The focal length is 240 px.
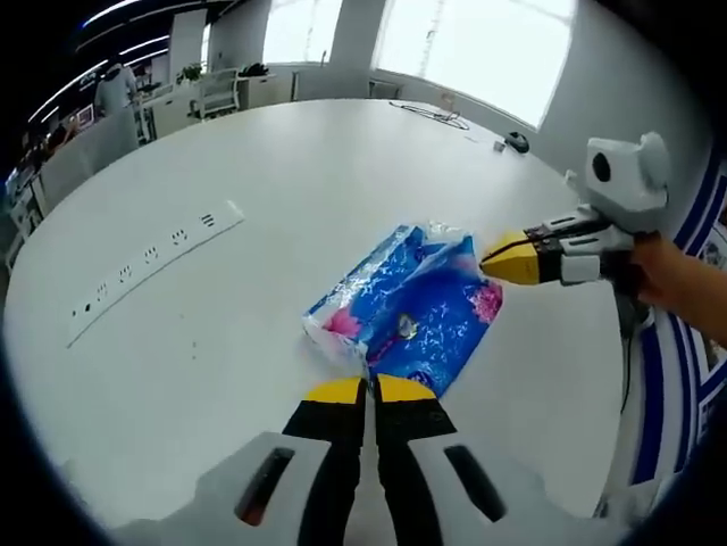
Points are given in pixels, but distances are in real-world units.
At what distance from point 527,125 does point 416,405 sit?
2.16 meters

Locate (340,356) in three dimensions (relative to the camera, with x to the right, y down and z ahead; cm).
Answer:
(-1.8, 5.1, 13.7)

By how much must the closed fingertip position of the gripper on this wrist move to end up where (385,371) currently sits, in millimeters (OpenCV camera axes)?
(12, 7, 4)

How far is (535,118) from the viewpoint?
50.92 inches

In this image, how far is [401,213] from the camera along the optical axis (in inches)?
12.14

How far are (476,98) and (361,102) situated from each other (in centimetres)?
136.5

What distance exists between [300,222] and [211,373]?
0.602 feet

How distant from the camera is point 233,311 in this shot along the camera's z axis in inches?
6.83

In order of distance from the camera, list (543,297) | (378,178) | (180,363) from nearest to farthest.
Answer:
(180,363) → (543,297) → (378,178)

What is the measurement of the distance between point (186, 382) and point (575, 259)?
29.6cm

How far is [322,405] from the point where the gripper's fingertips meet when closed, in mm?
44

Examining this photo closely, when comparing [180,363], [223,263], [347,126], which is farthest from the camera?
[347,126]

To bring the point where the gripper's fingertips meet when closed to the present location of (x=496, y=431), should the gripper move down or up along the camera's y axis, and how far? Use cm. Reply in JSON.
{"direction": "down", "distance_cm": 8.1}

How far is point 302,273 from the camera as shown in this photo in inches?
8.40

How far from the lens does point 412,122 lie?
2.442ft

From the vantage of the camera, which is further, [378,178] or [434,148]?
[434,148]

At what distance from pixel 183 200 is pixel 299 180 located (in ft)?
0.58

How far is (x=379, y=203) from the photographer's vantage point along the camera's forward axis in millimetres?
314

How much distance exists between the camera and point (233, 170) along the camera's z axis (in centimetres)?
31.9

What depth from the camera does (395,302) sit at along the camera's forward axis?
0.511ft

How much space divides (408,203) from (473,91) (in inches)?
81.19

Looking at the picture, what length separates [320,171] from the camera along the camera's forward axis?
0.35 m

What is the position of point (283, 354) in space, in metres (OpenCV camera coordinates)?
(-0.064, 0.061, 0.161)

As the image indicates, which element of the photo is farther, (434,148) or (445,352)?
(434,148)

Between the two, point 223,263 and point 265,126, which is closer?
point 223,263

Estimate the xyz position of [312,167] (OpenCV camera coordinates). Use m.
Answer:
(-0.091, -0.166, 0.352)

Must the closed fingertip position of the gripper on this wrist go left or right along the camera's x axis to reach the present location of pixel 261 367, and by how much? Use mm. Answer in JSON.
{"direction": "left", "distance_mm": 75}
